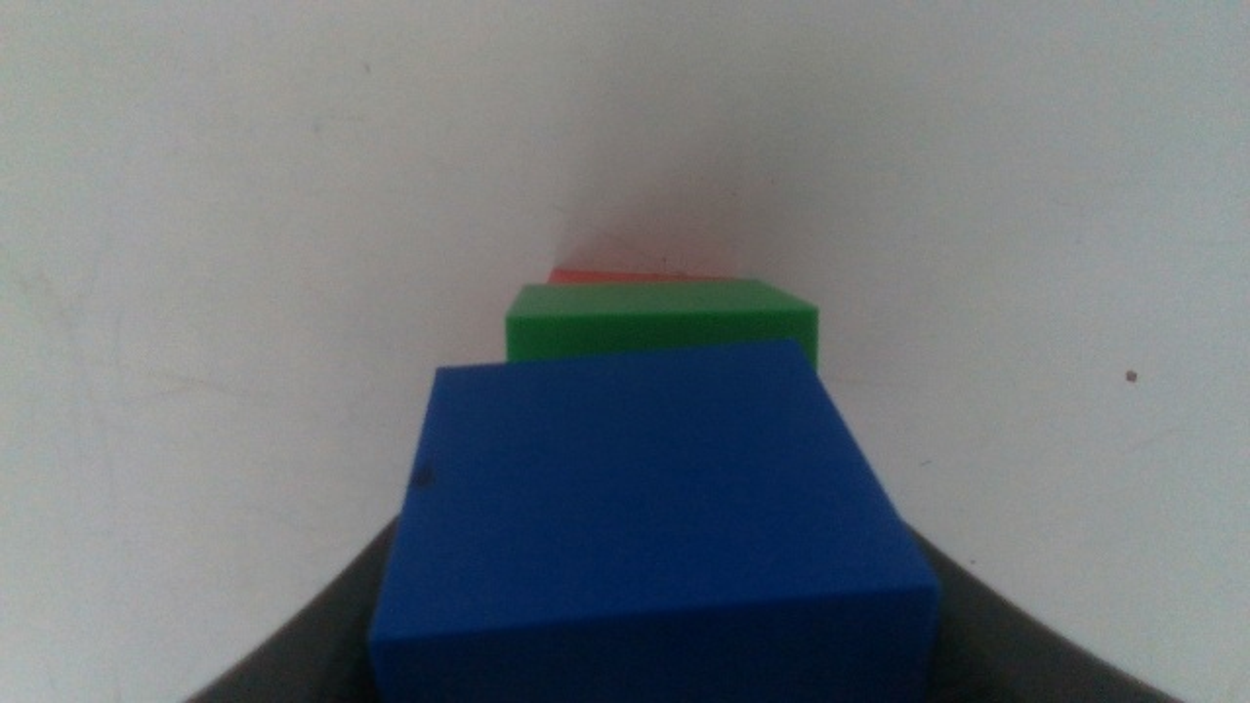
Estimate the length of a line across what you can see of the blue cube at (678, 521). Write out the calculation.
True span ≈ 5.7 cm
Opposite edges: (401, 521), (901, 521)
Span in the image = 901 − 401 = 500 px
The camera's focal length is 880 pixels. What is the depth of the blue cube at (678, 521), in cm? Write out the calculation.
Distance from the camera = focal length × true span / span in the image = 880 × 5.7 / 500 = 10.0 cm
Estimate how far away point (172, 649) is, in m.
0.23
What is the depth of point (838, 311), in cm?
23.7
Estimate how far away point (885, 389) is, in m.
0.24
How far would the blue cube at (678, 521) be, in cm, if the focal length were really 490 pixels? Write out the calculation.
Distance from the camera = focal length × true span / span in the image = 490 × 5.7 / 500 = 5.6 cm
